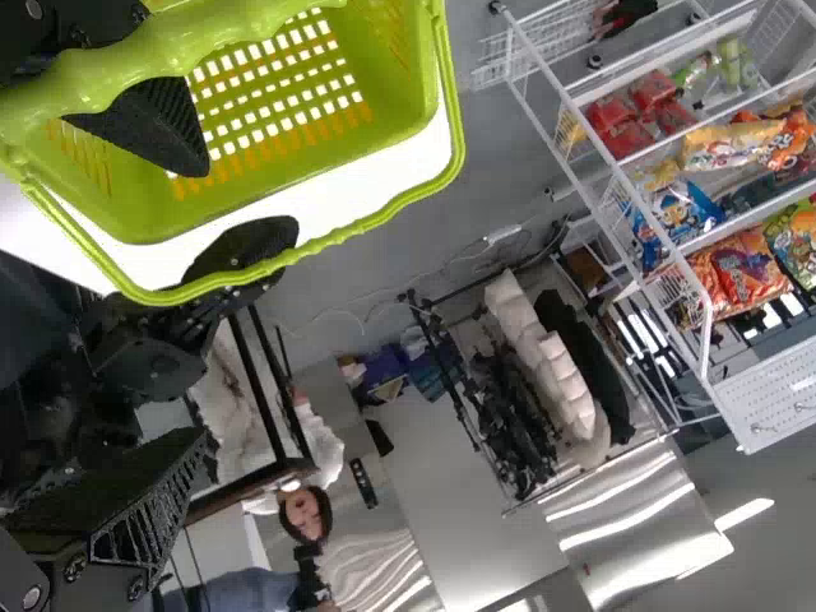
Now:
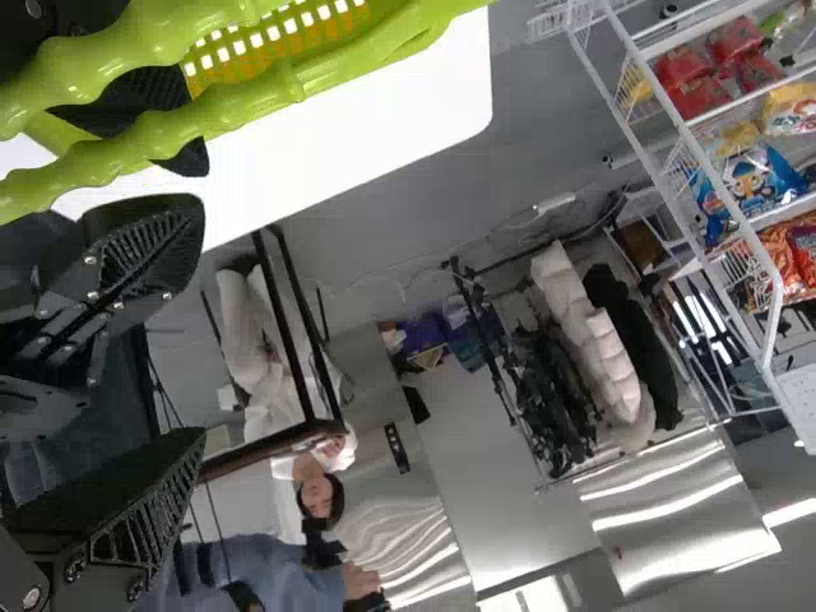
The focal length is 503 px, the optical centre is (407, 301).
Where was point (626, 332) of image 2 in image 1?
[577, 353]
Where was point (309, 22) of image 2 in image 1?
[316, 113]
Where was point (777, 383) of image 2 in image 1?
[713, 391]
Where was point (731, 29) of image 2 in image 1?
[647, 81]
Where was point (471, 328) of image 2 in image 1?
[429, 357]
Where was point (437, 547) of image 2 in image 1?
[411, 581]
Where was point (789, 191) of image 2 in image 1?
[710, 220]
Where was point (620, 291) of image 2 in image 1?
[569, 314]
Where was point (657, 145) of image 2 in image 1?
[591, 178]
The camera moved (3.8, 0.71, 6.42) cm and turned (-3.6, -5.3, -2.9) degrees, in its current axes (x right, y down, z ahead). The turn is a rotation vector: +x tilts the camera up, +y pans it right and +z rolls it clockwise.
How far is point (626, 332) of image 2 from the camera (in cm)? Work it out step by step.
In image 1: (577, 353)
Lens distortion: small
With the camera's turn undone = (577, 353) rotated by (3.6, 5.3, 2.9) degrees = (627, 333)
Disparity in x = 627 - 626 = 1 px, too small to triangulate
Estimated depth ≈ 306.8 cm
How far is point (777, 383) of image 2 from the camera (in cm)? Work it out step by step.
In image 1: (713, 391)
Lens distortion: small
With the camera's turn undone = (713, 391) rotated by (3.6, 5.3, 2.9) degrees = (772, 381)
Disparity in x = 772 - 777 = -5 px, too small to triangulate
Estimated depth ≈ 122.8 cm
